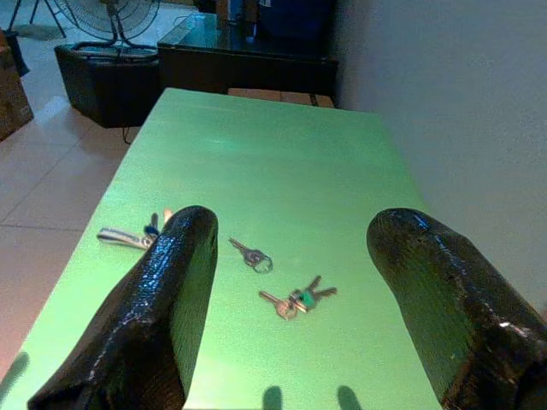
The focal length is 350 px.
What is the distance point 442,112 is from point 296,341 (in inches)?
13.75

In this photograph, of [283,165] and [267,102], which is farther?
[267,102]

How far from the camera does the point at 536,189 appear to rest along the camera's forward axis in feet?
0.982

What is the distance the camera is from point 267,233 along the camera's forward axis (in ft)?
1.360

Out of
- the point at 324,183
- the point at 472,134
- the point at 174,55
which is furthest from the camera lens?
the point at 174,55

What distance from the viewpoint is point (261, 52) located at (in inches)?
38.60

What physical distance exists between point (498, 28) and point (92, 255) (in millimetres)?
489

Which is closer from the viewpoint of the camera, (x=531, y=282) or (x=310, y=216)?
(x=531, y=282)

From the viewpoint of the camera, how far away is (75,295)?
1.077 feet

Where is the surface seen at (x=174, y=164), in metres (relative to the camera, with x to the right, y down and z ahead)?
(-0.141, -0.052, 0.502)

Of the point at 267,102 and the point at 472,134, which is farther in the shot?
the point at 267,102

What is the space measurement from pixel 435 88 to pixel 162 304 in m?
0.517

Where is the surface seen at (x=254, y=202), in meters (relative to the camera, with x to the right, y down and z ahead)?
(-0.024, 0.002, 0.457)

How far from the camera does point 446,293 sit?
0.226ft

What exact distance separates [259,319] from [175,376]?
10.72 inches

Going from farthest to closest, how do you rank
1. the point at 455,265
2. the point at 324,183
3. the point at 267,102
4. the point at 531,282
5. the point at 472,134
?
the point at 267,102 → the point at 324,183 → the point at 472,134 → the point at 531,282 → the point at 455,265

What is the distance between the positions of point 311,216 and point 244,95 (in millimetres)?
617

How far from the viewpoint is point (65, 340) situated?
0.295 meters

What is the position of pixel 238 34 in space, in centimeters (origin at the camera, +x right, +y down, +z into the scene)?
(-10.9, -52.2, 109.0)

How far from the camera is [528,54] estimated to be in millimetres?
322

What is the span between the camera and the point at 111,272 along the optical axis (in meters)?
0.350

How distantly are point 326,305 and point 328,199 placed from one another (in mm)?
173

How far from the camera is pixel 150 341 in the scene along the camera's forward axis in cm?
5.8
